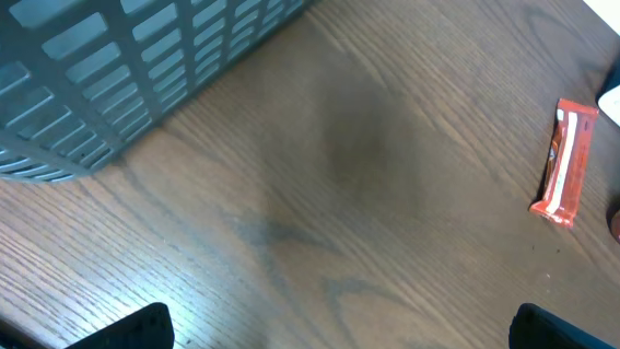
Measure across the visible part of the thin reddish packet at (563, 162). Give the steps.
Physical size: about 5.1 cm
Opposite edges: (548, 158), (585, 168)
Apparent size = sqrt((585 - 548)^2 + (168 - 158)^2) = 38 px
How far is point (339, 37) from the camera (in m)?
0.40
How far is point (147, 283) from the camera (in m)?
0.30
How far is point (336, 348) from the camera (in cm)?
34.0
